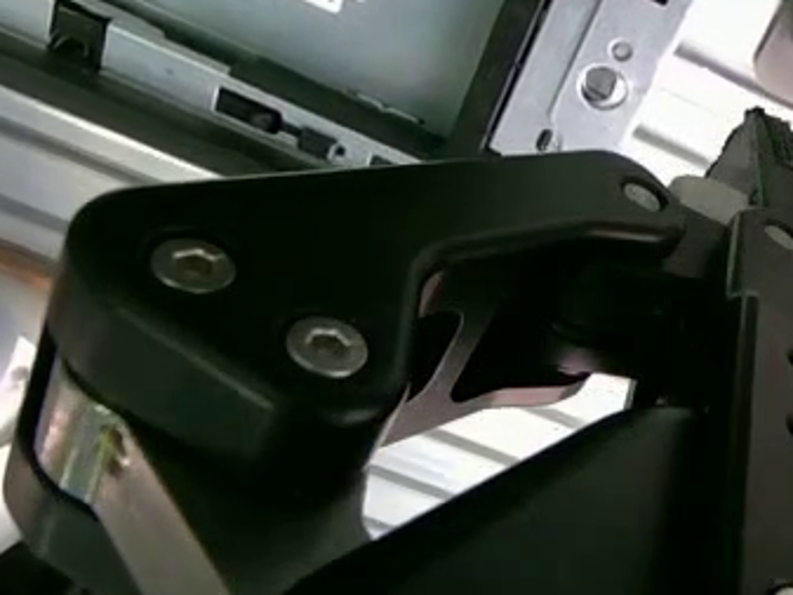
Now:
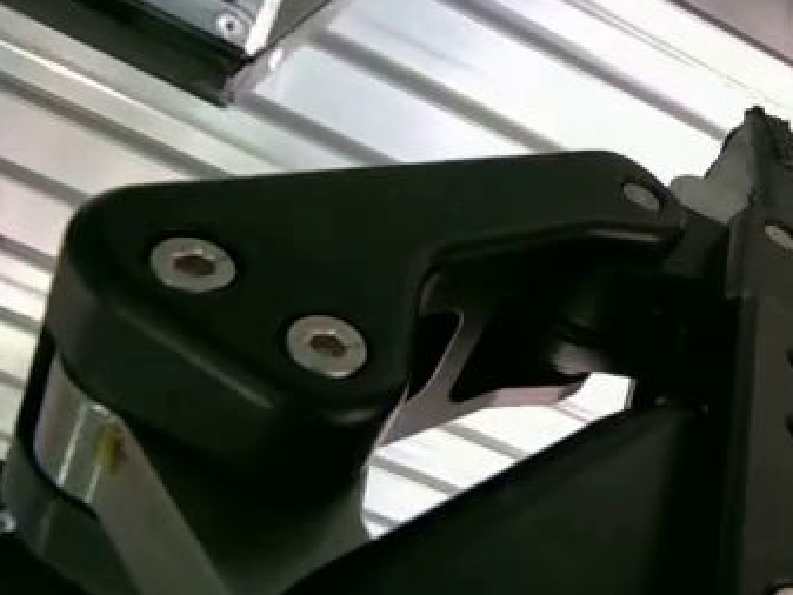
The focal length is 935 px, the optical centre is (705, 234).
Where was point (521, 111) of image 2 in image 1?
hidden
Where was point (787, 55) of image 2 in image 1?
out of view
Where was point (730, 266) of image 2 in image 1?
on the gripper
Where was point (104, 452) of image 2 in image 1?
on the gripper
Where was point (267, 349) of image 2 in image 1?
on the gripper
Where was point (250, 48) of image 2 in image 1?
hidden
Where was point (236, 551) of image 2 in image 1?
on the gripper
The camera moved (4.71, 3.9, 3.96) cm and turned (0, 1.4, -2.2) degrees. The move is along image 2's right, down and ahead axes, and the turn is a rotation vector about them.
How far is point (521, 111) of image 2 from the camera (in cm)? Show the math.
Match in image 1: hidden, so can't triangulate
Depth by eye ≈ 36.2 cm
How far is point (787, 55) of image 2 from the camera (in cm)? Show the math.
Match in image 1: out of view, so can't triangulate
Depth by eye ≈ 34.4 cm
